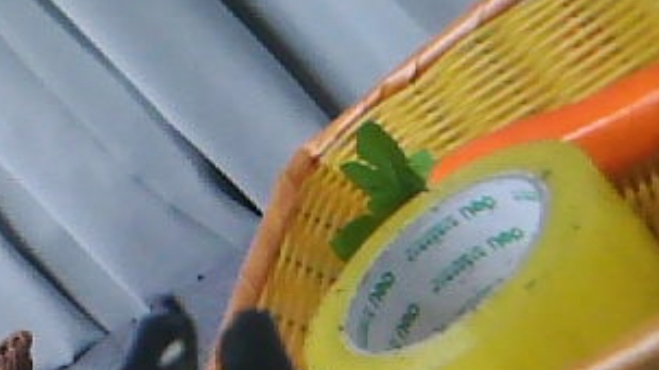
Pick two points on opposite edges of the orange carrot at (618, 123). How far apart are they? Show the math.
Actual size ≈ 2.9 cm
Edge pixels: (604, 88), (636, 165)
Size in pixels = √((636 − 604)² + (165 − 88)²) = 83 px
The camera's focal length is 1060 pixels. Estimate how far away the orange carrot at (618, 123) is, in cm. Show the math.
Depth = focal length × actual size ÷ size in pixels = 1060 × 2.9 ÷ 83 = 37.0 cm
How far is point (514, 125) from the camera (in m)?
0.413
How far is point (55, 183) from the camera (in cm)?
70.5
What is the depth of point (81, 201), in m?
0.708
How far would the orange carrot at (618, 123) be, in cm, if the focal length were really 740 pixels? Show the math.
Depth = focal length × actual size ÷ size in pixels = 740 × 2.9 ÷ 83 = 25.9 cm
